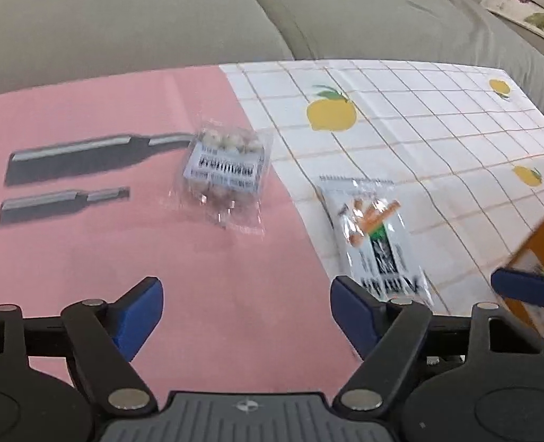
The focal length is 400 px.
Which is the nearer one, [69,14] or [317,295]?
[317,295]

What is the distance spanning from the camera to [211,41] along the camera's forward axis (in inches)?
17.21

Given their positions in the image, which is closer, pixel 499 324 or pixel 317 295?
pixel 499 324

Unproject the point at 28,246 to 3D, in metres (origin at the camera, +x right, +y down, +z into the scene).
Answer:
(-0.157, 0.019, 0.222)

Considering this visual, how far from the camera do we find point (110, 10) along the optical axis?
1.456 ft

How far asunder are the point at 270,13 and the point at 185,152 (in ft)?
1.23

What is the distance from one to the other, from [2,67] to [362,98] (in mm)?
408

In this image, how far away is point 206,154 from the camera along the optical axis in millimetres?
277

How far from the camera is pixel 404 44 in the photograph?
528 millimetres

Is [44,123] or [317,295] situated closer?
[317,295]

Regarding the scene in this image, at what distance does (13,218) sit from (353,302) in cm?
23.4

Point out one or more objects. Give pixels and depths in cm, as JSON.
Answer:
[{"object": "bench", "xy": [430, 112], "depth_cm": 40.6}, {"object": "tablecloth", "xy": [75, 250], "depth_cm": 22.8}]

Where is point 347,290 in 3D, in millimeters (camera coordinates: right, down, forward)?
(25, 24, 131)

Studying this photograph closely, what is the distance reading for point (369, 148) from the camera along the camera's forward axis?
344 mm

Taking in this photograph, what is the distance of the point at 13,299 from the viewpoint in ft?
0.65

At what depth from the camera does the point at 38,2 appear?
44.2 cm

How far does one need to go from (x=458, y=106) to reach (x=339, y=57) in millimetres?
167

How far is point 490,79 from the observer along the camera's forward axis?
1.688 ft
